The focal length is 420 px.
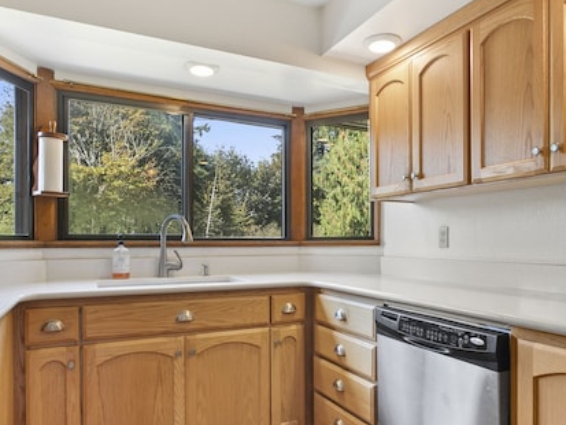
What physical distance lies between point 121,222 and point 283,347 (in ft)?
4.03

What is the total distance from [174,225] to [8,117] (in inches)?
40.1

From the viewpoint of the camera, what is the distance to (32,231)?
232 cm

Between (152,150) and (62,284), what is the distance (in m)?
0.97

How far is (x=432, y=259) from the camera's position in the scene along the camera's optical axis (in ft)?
7.42

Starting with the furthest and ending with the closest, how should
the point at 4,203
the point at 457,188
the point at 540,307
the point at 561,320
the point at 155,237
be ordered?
the point at 155,237
the point at 4,203
the point at 457,188
the point at 540,307
the point at 561,320

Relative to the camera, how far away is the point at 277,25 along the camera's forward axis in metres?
2.29

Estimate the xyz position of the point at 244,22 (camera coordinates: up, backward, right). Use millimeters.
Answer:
(959, -2216, -192)

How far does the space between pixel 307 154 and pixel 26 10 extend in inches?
68.8

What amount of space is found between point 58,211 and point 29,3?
3.46ft

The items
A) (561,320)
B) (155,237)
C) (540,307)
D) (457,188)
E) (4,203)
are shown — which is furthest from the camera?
(155,237)

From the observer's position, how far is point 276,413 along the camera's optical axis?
6.93 feet

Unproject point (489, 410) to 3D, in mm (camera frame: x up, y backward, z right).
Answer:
(-605, -1230, 632)

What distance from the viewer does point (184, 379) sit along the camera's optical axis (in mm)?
1943

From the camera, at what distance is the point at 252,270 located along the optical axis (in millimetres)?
2778

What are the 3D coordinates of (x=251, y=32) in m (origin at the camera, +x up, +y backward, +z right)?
(0.92, -2.23, -0.16)

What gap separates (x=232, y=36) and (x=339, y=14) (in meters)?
0.56

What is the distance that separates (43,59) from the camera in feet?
7.61

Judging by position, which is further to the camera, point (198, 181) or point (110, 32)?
point (198, 181)

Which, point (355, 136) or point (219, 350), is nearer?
point (219, 350)

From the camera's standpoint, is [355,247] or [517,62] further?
[355,247]

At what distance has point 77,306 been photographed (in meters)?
1.81

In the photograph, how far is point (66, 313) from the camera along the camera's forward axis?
179 cm
